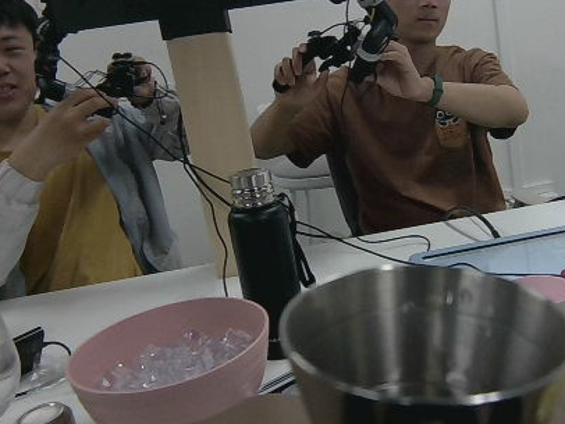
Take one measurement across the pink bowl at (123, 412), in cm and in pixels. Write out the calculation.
Real size ≈ 17.0 cm
Opposite edges: (74, 390), (265, 342)
Size in pixels = √((265 − 74)² + (390 − 342)²) = 197 px
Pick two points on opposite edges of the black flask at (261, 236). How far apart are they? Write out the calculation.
Real size ≈ 22.8 cm
Opposite edges: (250, 168), (282, 358)
Size in pixels = √((282 − 250)² + (358 − 168)²) = 193 px
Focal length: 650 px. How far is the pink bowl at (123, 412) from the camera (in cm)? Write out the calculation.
Distance from the camera = focal length × real size / size in pixels = 650 × 17.0 / 197 = 56.1 cm
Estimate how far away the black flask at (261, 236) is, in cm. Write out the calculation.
Distance from the camera = focal length × real size / size in pixels = 650 × 22.8 / 193 = 76.8 cm
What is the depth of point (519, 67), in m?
2.446
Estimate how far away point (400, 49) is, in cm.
115.7
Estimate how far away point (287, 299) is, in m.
0.754
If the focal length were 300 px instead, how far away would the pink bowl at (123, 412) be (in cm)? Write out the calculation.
Distance from the camera = focal length × real size / size in pixels = 300 × 17.0 / 197 = 25.9 cm
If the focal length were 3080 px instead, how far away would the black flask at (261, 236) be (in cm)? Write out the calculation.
Distance from the camera = focal length × real size / size in pixels = 3080 × 22.8 / 193 = 363.9 cm
